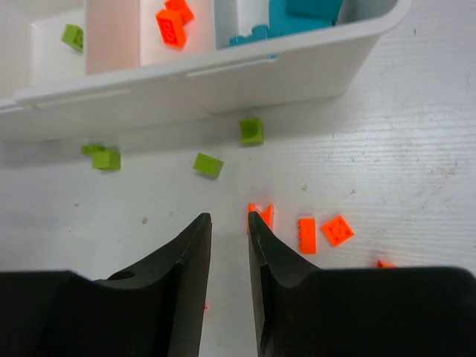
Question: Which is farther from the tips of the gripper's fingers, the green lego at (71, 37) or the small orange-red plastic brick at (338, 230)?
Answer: green lego

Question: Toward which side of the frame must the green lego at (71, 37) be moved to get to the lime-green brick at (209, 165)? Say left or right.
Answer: right

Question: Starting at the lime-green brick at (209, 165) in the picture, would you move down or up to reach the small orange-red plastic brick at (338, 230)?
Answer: down

